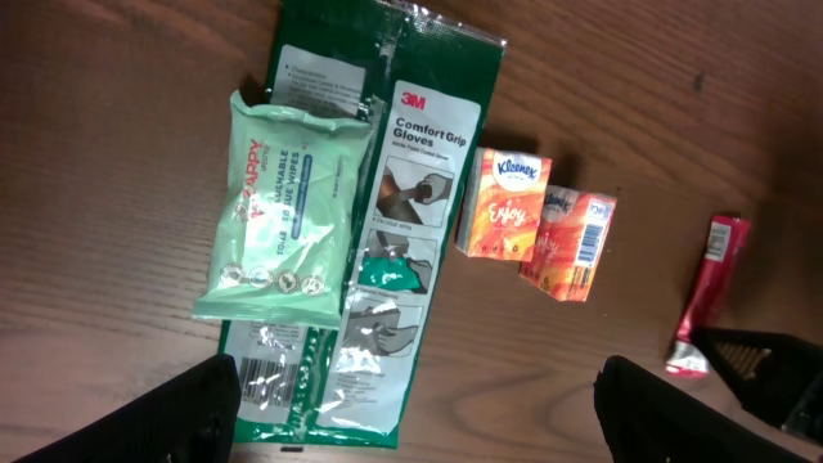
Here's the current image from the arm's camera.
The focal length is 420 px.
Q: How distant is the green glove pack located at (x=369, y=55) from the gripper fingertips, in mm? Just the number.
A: 212
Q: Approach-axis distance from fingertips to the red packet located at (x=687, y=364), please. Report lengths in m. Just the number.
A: 0.237
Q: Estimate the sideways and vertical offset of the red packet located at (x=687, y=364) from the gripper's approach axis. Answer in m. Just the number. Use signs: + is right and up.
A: (0.266, -0.222)
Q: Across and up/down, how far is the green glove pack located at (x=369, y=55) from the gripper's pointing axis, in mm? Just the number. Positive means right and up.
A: (-27, 57)
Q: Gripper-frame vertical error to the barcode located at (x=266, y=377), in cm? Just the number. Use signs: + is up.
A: -13.4
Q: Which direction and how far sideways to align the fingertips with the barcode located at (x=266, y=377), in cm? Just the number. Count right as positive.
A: -9.7
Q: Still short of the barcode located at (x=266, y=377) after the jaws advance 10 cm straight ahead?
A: yes
